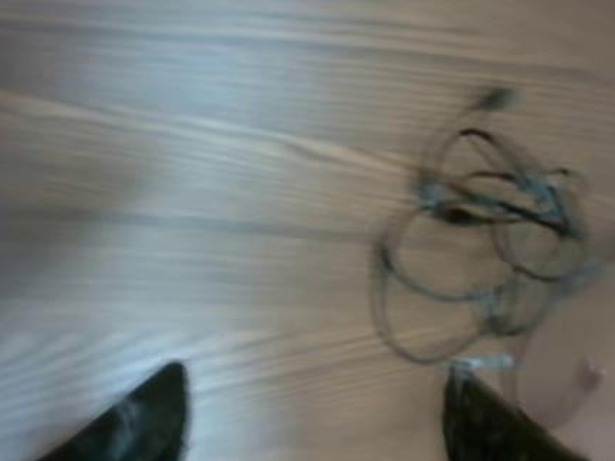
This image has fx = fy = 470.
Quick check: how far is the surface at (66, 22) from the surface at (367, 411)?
41.5 cm
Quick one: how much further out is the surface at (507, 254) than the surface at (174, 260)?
13.4 cm
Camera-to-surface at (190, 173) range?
34.2 cm
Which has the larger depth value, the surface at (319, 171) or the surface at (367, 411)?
the surface at (367, 411)
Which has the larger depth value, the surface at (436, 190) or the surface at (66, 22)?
the surface at (436, 190)
